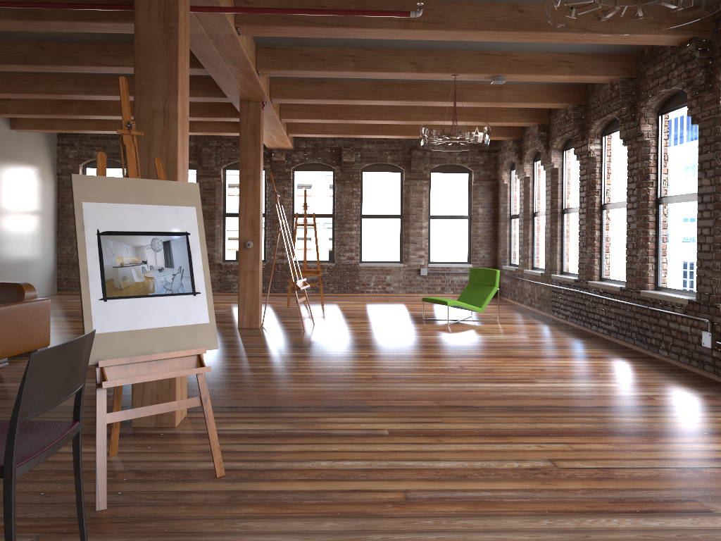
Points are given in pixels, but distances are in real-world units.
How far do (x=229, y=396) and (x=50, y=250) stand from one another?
960cm

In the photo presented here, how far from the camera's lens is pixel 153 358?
313 centimetres

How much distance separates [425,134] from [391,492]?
4.62 meters

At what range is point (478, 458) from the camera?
3.57 m

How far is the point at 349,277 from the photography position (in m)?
13.4

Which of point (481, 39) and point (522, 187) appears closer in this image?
point (481, 39)

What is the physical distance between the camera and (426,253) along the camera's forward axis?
1348cm

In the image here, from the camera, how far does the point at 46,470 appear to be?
10.9 feet

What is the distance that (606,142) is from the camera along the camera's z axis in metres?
8.46

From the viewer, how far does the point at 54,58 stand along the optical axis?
6.91 meters

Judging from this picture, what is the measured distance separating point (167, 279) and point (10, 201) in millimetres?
9553

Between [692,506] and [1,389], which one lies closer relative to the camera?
[692,506]

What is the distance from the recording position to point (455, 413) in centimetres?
448

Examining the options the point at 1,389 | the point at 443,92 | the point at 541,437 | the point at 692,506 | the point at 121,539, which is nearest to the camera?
the point at 121,539

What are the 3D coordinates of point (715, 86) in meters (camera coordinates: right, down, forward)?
(3.21, -1.41, 5.66)

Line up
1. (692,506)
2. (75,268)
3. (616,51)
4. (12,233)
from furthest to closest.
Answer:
(75,268)
(12,233)
(616,51)
(692,506)

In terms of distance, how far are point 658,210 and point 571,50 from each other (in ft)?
6.73

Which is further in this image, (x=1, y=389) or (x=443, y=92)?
(x=443, y=92)

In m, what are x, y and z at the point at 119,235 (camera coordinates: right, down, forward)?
(-1.24, -0.03, 3.20)

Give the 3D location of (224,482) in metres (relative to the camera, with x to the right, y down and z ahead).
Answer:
(-0.69, 1.23, 3.19)

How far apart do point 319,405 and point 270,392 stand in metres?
0.57

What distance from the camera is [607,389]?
523 centimetres

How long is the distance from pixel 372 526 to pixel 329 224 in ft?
35.8
